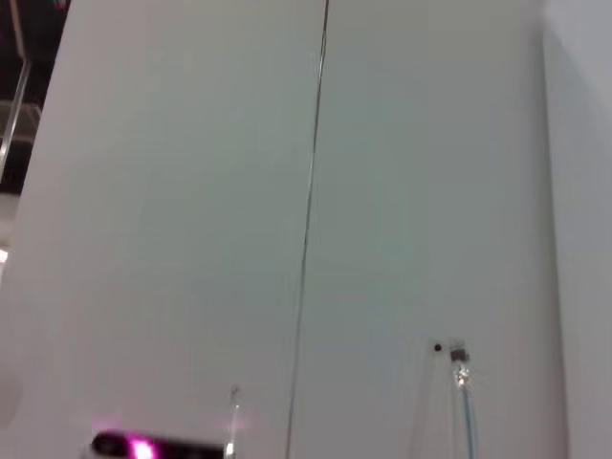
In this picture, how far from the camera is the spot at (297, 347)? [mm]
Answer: 838
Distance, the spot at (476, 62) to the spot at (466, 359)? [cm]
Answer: 50.6
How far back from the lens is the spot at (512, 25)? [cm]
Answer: 104.6
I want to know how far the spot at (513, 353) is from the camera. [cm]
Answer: 88.5
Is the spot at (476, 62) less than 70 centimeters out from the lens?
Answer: No
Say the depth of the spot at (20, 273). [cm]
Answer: 79.8
